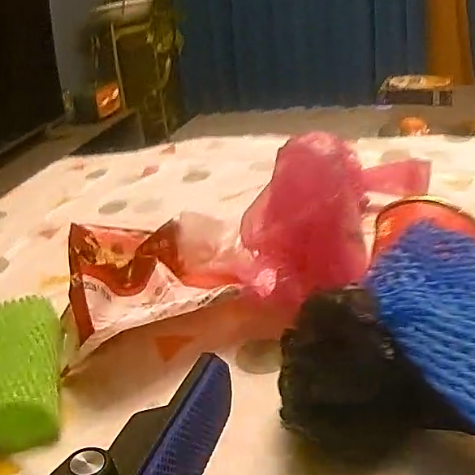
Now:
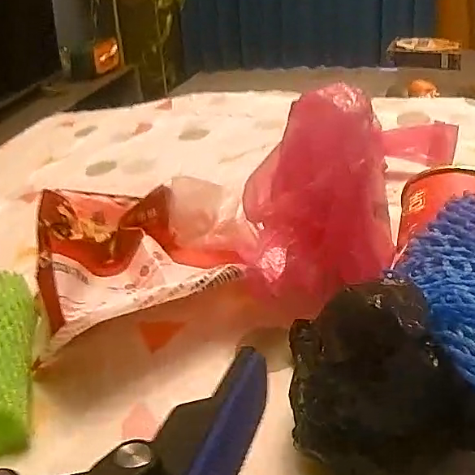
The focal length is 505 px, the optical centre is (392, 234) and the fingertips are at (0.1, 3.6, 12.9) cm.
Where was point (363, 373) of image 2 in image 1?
[331, 359]
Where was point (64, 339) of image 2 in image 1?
[92, 347]
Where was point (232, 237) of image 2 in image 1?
[232, 263]
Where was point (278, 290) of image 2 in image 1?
[269, 304]
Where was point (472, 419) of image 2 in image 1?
[424, 401]
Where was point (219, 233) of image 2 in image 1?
[221, 260]
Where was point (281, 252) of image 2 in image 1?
[272, 272]
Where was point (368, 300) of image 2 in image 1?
[330, 299]
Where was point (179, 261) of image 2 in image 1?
[187, 283]
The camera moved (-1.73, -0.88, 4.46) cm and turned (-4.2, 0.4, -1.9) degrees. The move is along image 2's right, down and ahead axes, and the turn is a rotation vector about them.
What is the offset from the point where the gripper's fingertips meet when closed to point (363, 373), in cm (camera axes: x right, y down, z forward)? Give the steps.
Same point in image 1: (331, 359)
Lens distortion: small
Without the rotation = (331, 359) rotated by (4.2, -0.4, 1.9) degrees = (325, 318)
Parallax in y = 318 - 373 = -55 px
Pixels from centre = 318 - 234 = 84 px
Depth = (focal length × move down - pixels from centre × move ahead) / parallax = (505 × (-0.88) - 84 × 4.46) / (-55) = (-444.4 - 374.64) / (-55) = -819.04 / (-55) = 14.9 cm
Right of the camera = (x - centre x) × depth / focal length = (363 - 392) × 14.9 / 505 = -0.9 cm
Down from the camera = (y - centre y) × depth / focal length = (373 - 234) × 14.9 / 505 = 4.1 cm
Offset = (right, down, depth) - fingertips = (-0.9, 4.1, 14.9) - (0.1, 3.6, 12.9) = (-1.0, 0.5, 2.0) cm
Would the fingertips close on that exact spot? no
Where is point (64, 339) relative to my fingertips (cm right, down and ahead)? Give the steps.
Same point in image 1: (92, 347)
Lens distortion: significant, but it mostly cancels in the depth
Without the rotation = (92, 347) rotated by (4.2, -0.4, 1.9) degrees = (88, 299)
Parallax in y = 299 - 339 = -40 px
Pixels from centre = 299 - 234 = 65 px
Depth = (focal length × move down - pixels from centre × move ahead) / parallax = (505 × (-0.88) - 65 × 4.46) / (-40) = (-444.4 - 289.9) / (-40) = -734.3 / (-40) = 18.4 cm
Right of the camera ≈ -14.4 cm
Down from the camera ≈ 4.6 cm
Offset = (right, down, depth) - fingertips = (-14.4, 4.6, 18.4) - (0.1, 3.6, 12.9) = (-14.5, 1.0, 5.5) cm
Would the fingertips close on that exact spot? no
